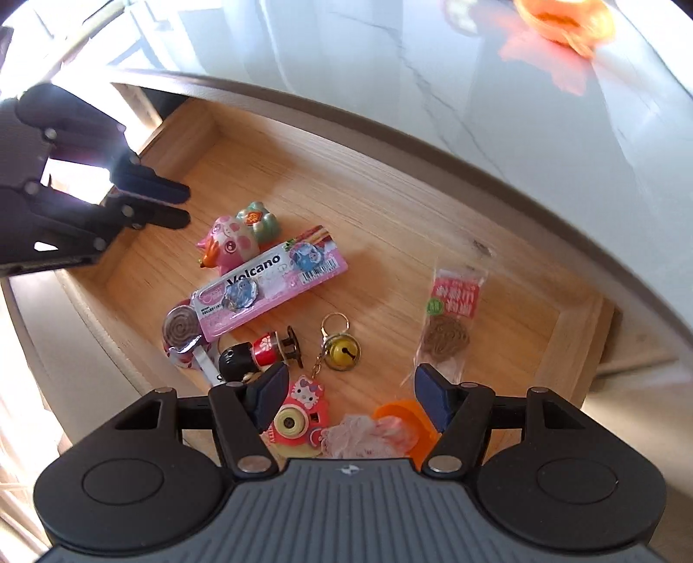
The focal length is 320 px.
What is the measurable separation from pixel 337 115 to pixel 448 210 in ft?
0.519

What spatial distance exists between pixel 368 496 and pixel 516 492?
2.7cm

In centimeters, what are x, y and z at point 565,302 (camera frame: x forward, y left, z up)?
(22.2, -17.8, -1.0)

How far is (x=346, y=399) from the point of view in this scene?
0.754 feet

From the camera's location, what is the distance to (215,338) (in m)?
0.231

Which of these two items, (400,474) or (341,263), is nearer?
(400,474)

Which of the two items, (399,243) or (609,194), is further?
(399,243)

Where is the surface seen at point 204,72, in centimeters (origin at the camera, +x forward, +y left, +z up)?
(10.3, 6.1, 9.2)

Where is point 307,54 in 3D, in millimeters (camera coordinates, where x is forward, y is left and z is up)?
(94, 15, 87)

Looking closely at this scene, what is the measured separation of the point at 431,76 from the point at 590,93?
55 millimetres

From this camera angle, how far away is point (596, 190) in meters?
0.070

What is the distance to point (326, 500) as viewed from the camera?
1.84 inches

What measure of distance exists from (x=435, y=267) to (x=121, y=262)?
0.311 m

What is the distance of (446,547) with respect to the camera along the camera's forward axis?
35 mm

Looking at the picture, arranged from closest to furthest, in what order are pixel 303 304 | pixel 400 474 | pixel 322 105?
pixel 400 474 → pixel 322 105 → pixel 303 304

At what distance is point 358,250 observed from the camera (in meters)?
0.260

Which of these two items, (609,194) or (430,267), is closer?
(609,194)

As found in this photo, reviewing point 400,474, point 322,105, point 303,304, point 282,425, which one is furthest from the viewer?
point 303,304

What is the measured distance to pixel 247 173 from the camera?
0.950 feet

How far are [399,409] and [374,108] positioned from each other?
180 millimetres

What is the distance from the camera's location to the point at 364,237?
263 millimetres

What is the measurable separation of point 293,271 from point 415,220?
4.21 inches

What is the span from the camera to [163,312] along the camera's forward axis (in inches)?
10.20
